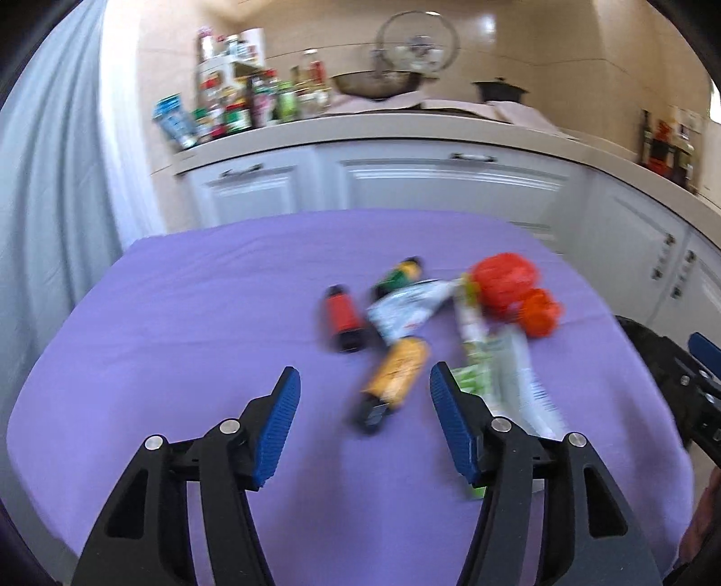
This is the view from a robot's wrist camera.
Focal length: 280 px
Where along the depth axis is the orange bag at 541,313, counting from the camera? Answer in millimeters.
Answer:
~182 millimetres
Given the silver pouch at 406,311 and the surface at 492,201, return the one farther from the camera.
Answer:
the surface at 492,201
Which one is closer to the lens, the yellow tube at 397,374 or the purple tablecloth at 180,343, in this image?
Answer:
the yellow tube
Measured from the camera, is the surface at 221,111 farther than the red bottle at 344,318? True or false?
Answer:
true
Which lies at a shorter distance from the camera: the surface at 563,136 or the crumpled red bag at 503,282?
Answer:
the crumpled red bag at 503,282
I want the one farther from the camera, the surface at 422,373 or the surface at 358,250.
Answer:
the surface at 358,250
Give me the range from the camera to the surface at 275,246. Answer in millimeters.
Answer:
~367 millimetres
